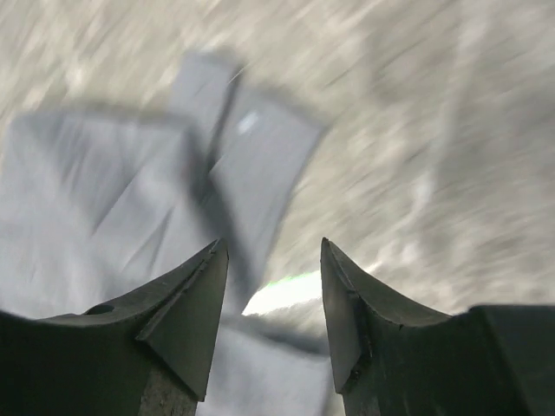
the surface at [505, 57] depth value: 18.5 centimetres
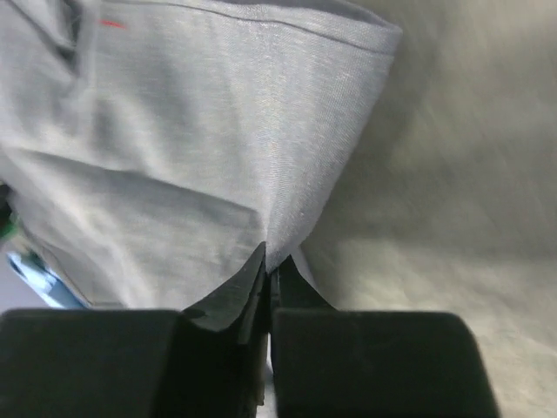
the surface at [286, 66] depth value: 11.3 centimetres
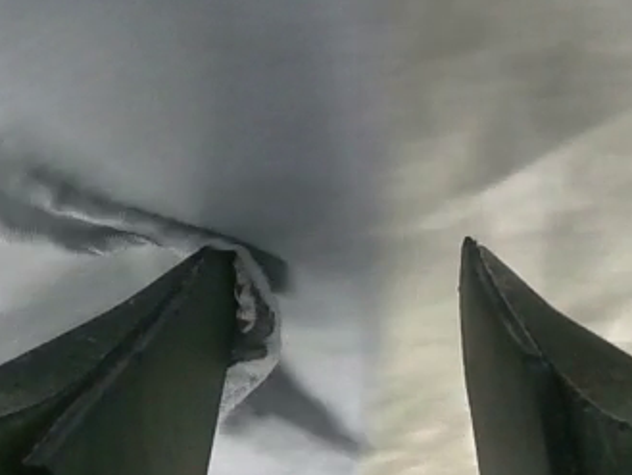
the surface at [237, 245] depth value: 16.3 centimetres
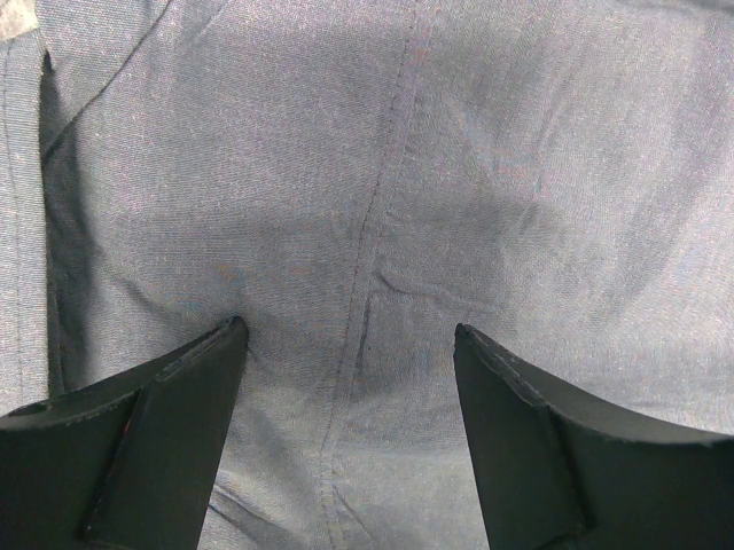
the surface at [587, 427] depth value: 6.6 centimetres
